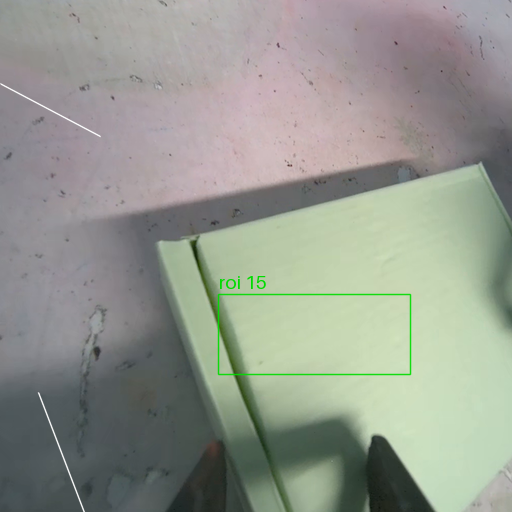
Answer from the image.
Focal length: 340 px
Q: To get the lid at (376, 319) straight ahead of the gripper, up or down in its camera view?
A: Up
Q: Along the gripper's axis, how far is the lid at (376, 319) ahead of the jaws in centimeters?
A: 3.4 cm
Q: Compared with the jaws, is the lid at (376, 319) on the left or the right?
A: Right
